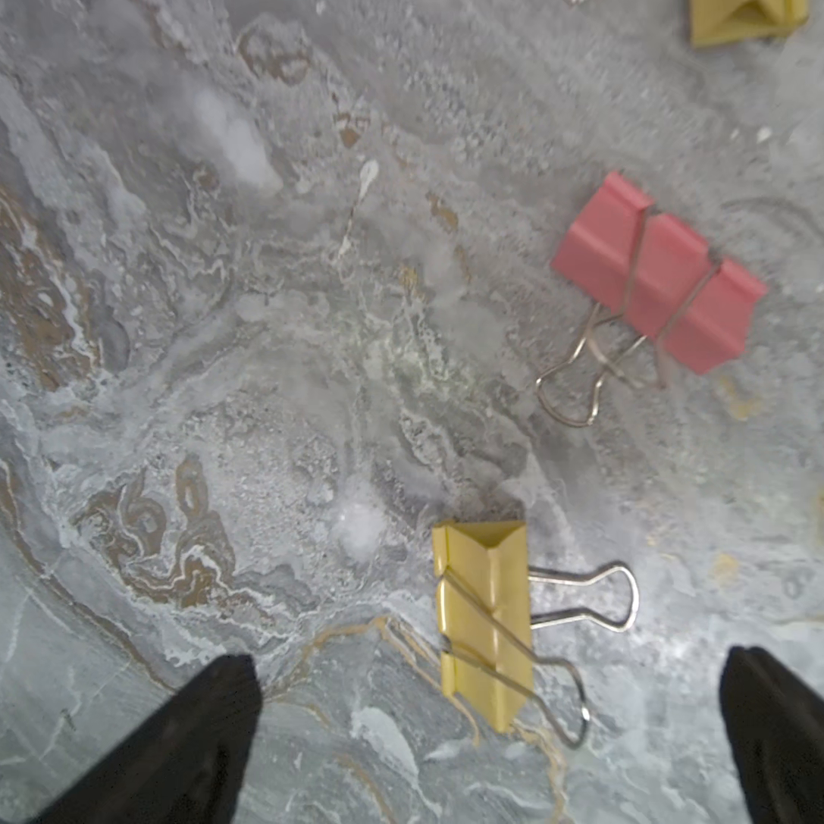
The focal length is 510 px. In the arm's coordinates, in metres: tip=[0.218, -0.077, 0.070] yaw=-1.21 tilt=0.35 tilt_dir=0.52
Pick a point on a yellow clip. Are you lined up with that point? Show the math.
Yellow clip: at (484, 623)
Spot straight below the gripper: (498, 563)
Offset right in the image ≈ -0.004 m
Offset up in the image ≈ -0.018 m
Image right, in the arm's axes = (cos(yaw), sin(yaw)) = (cos(-1.21), sin(-1.21)) = (0.353, -0.936)
Image up, in the arm's axes = (-sin(yaw), cos(yaw)) = (0.936, 0.353)
Move = offset right × image right + offset up × image up = -0.004 × (0.353, -0.936) + (-0.018) × (0.936, 0.353) = (-0.018, -0.003) m
New position = tip + move = (0.218, -0.077) + (-0.018, -0.003) = (0.200, -0.080) m
Length of the move = √((-0.018)² + (-0.003)²) = 0.018 m
Lined up (within 0.02 m)? 0.018 < 0.02, so yes
